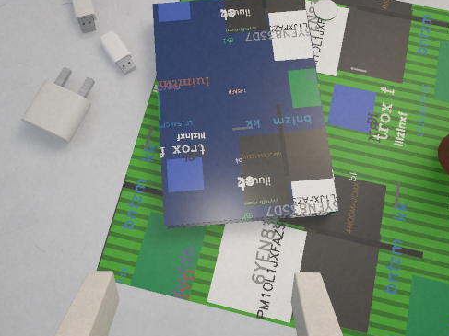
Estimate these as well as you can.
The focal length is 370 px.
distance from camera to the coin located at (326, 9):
33.1 cm
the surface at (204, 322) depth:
26.4 cm
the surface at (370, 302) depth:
26.9 cm
